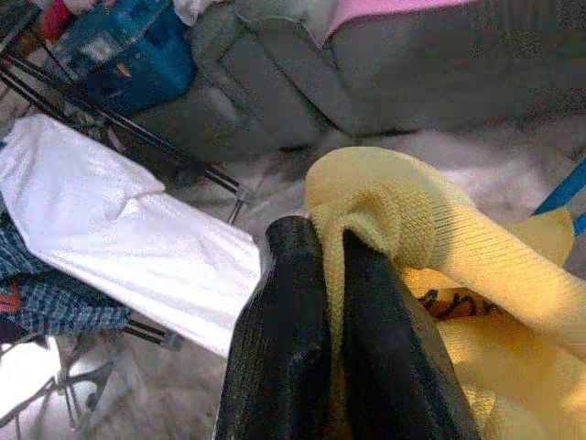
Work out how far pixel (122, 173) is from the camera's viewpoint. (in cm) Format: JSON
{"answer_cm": 77.1}
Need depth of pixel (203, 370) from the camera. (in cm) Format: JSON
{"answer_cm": 107.2}
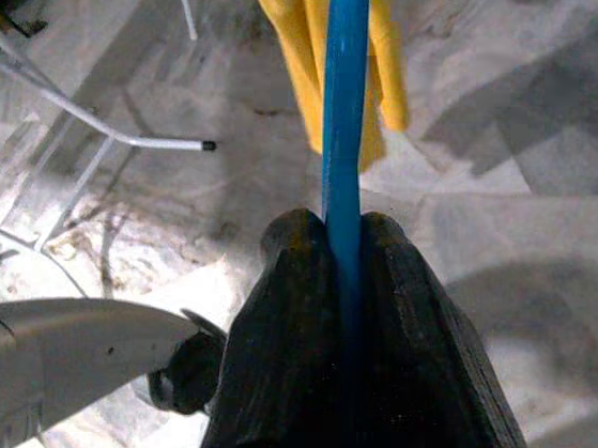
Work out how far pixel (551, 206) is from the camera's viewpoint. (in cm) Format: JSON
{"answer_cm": 68.6}
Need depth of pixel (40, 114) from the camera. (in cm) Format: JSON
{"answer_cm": 146.8}
